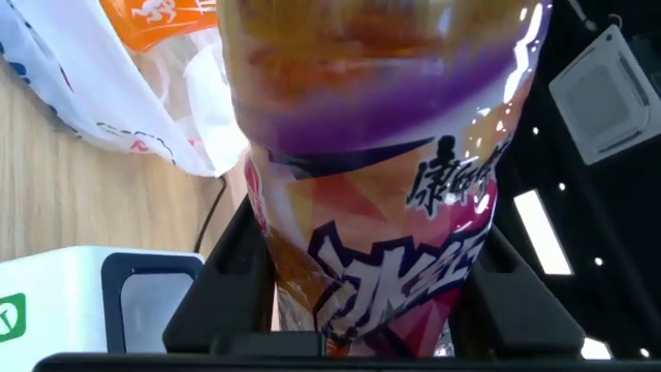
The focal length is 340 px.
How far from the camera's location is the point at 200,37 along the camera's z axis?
1.170 feet

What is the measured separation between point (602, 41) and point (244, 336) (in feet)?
12.63

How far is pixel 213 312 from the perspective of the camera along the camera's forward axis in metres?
0.07

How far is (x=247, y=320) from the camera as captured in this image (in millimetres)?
69

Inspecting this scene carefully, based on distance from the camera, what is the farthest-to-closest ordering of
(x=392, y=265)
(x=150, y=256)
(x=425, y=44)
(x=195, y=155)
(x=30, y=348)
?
(x=195, y=155)
(x=150, y=256)
(x=30, y=348)
(x=392, y=265)
(x=425, y=44)

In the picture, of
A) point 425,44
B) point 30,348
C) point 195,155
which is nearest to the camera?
point 425,44

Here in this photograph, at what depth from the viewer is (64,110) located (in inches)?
9.20

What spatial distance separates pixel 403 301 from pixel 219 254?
0.05 m

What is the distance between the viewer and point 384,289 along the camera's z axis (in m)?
0.07

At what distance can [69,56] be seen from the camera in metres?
0.22

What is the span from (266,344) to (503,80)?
0.06m

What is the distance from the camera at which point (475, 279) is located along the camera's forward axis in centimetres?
8.0

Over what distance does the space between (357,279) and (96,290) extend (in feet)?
0.47

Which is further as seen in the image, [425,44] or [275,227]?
[275,227]

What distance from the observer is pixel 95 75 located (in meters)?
0.23

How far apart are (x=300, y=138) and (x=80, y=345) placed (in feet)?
0.49

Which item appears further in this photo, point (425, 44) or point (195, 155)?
point (195, 155)

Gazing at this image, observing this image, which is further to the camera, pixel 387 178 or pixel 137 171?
pixel 137 171

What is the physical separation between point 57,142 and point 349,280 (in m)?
0.26

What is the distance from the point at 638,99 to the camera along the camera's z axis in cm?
265.4

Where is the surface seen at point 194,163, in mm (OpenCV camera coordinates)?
(-120, -20, 304)

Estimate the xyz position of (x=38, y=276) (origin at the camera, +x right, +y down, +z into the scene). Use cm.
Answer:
(-12.9, 4.0, 15.1)

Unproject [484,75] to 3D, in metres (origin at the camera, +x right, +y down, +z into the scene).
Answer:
(0.026, -0.018, 0.056)
